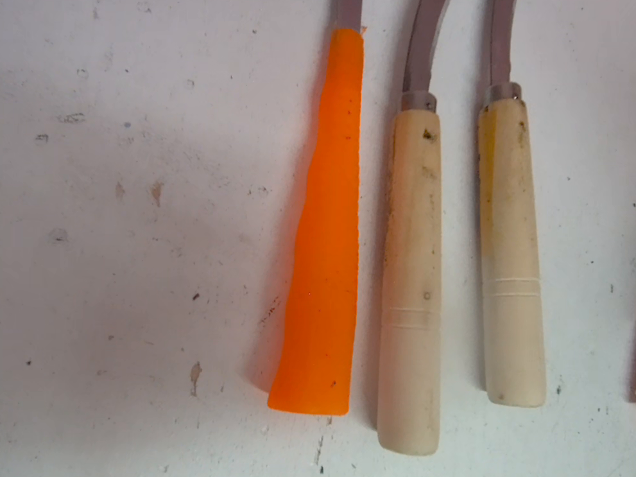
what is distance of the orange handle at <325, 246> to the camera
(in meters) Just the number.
0.16

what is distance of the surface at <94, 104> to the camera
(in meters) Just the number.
0.15

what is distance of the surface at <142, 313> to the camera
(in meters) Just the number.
0.14

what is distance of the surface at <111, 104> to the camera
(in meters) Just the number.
0.15

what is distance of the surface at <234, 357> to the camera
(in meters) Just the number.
0.15

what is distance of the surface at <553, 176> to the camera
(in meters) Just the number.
0.24

